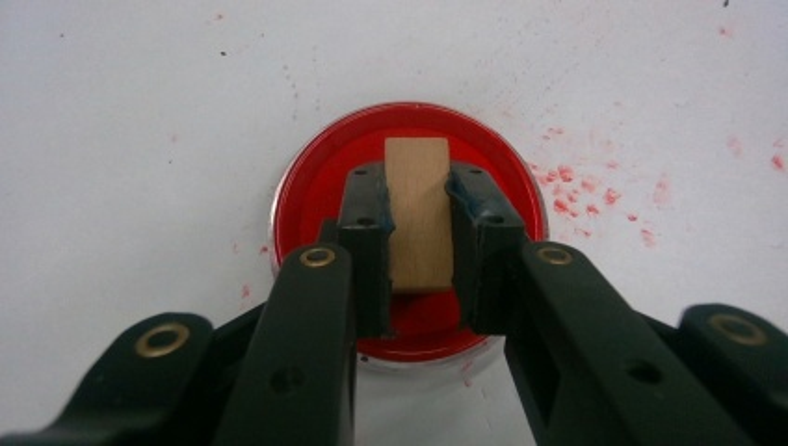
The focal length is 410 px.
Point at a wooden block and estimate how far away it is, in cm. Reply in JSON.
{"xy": [417, 155], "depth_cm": 10.2}
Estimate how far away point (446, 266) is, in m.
0.10
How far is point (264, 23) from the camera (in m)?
0.15
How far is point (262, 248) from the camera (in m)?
0.13
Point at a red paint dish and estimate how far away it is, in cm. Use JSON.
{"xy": [346, 145], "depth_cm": 12.3}
